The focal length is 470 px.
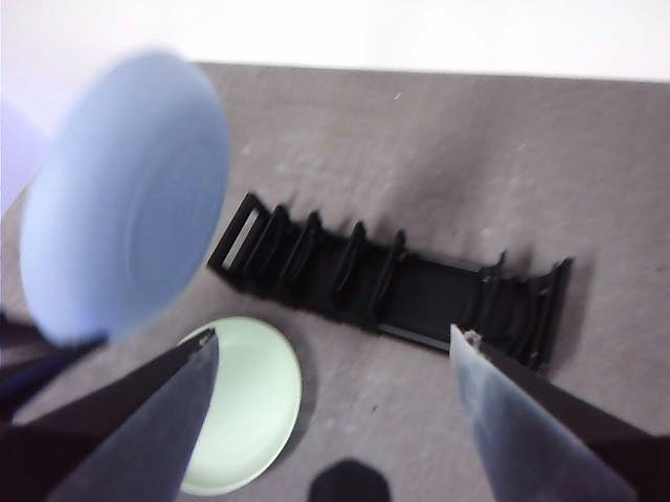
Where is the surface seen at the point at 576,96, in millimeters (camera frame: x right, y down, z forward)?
(322, -212, 656)

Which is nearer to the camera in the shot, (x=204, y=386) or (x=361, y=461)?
(x=204, y=386)

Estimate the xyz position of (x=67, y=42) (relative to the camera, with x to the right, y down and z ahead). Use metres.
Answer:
(-0.602, -0.453, 1.032)

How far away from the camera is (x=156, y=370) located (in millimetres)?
99

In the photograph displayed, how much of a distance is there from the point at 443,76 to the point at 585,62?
199 mm

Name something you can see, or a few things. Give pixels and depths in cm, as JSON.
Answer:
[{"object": "green plate", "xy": [246, 402], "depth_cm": 56.7}, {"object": "rack", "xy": [387, 276], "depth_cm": 57.0}, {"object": "blue plate", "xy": [127, 192], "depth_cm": 27.4}]

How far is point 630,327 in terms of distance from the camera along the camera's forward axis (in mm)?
496

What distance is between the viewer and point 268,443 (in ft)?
1.76

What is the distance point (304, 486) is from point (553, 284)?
1.093 feet

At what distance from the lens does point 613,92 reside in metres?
0.64

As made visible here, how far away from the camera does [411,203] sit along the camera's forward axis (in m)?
0.65

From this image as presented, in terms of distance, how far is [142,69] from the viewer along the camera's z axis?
0.934 feet

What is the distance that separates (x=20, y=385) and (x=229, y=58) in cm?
76.2

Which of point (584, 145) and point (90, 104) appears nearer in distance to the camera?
point (90, 104)

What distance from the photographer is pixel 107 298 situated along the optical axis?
29.0 centimetres

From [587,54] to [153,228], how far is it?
61.7 centimetres

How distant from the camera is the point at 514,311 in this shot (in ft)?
1.72

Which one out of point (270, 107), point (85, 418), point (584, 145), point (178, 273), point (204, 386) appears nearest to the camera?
point (85, 418)
